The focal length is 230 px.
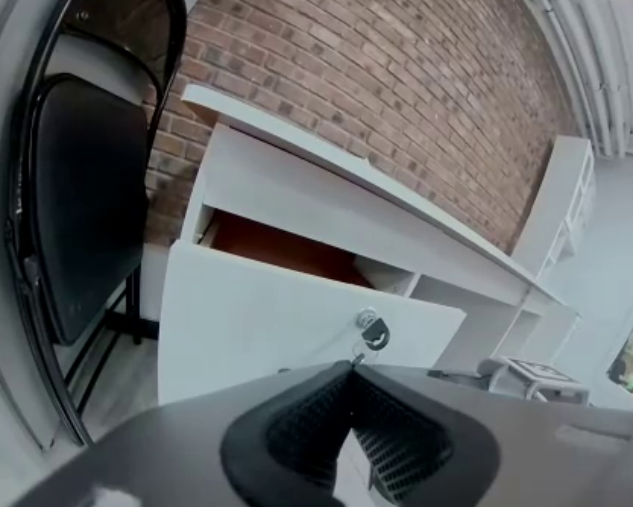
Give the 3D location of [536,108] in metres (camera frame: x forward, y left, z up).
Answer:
(0.984, -1.467, 1.024)

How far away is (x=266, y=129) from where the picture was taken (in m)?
0.160

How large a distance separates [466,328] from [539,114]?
1.668 meters

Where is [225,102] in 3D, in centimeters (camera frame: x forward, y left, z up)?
(14.6, 6.8, 10.7)

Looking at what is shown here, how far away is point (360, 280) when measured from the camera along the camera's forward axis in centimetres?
43.7

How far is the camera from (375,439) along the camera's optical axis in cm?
8.4

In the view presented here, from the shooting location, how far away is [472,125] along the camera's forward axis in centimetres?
89.8

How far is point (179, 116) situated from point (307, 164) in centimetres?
63.4

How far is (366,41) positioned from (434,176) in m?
0.641

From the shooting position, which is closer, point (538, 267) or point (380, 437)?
point (380, 437)

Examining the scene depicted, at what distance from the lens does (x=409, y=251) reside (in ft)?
1.034

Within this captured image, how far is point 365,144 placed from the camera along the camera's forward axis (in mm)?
799

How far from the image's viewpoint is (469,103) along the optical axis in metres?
0.849

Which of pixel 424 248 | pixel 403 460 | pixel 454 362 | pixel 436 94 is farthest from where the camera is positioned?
pixel 436 94

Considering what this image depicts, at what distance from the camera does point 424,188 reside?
37.57 inches

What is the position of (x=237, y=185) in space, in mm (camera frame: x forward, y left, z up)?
(225, 80, 67)

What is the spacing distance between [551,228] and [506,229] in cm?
32.5

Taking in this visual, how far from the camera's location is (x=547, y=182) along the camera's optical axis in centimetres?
111.8

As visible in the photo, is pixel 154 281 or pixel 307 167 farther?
pixel 154 281

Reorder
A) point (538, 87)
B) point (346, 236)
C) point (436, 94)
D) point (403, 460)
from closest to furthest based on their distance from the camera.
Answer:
point (403, 460) → point (346, 236) → point (436, 94) → point (538, 87)

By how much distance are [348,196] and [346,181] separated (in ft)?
0.058

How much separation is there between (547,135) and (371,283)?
2.016 meters

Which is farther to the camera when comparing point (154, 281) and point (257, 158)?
point (154, 281)
